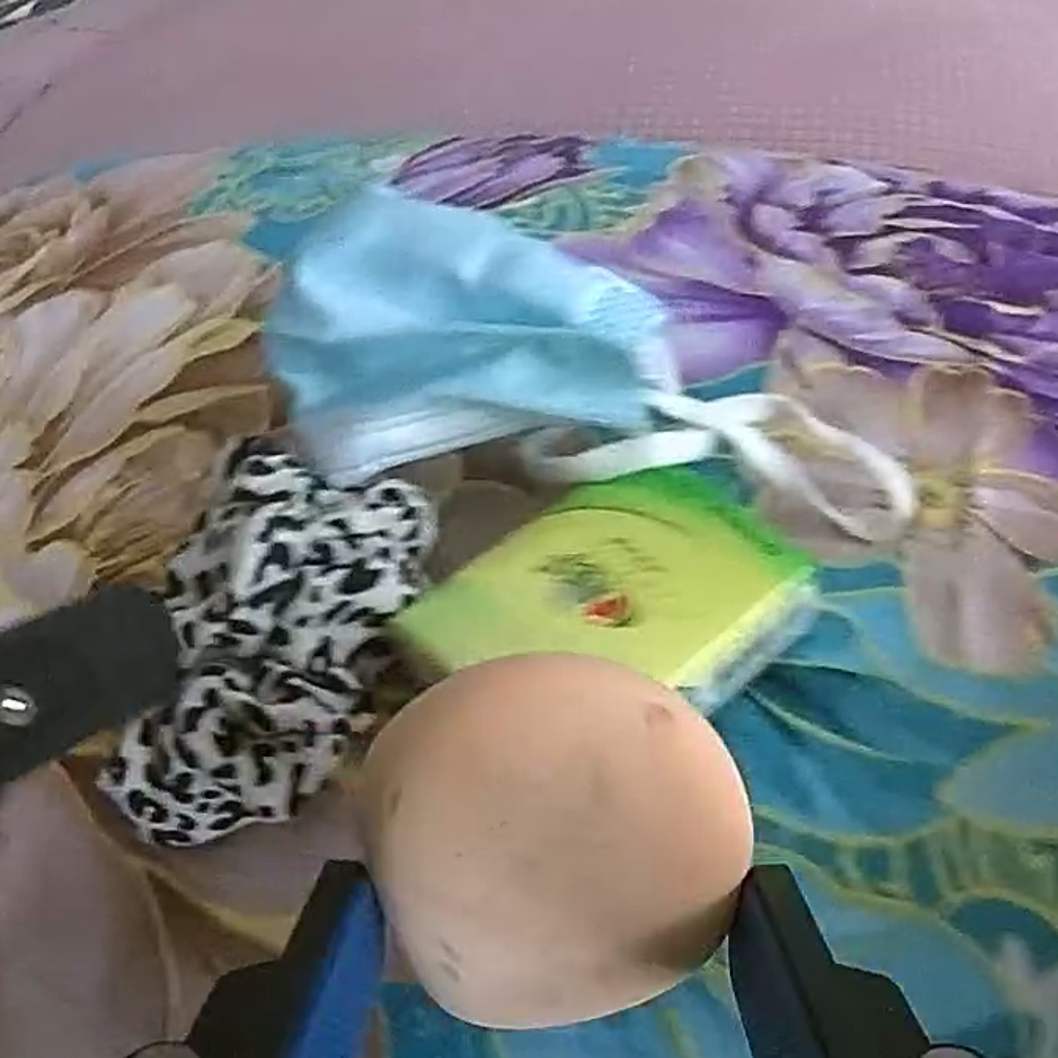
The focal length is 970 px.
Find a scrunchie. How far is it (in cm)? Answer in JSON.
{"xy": [278, 627], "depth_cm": 16.1}
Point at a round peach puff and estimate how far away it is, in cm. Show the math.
Position in the image: (561, 839)
Opposite edges: (380, 895), (739, 775)
Apparent size = √((739 − 380)² + (895 − 775)²) = 379 px
True size ≈ 4.5 cm
Depth = focal length × true size ÷ apparent size = 970 × 4.5 ÷ 379 = 11.5 cm
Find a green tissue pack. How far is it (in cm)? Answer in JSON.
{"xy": [608, 595], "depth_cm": 16.6}
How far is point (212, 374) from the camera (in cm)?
26.2
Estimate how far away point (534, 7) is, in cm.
42.8
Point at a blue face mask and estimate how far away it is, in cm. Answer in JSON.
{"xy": [451, 328], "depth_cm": 17.5}
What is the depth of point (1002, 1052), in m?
0.128
